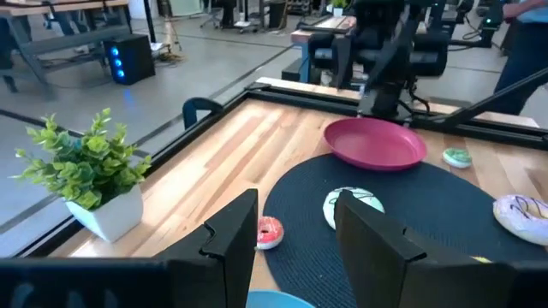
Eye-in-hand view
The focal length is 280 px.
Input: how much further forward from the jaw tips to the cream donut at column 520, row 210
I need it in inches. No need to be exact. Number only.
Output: 10
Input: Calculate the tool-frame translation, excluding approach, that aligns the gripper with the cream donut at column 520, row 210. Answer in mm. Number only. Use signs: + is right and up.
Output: [+339, -152]
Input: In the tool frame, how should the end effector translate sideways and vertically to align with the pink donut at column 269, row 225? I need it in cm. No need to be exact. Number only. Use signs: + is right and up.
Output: [-2, -17]
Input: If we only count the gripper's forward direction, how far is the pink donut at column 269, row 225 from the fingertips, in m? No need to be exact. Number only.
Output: 0.24
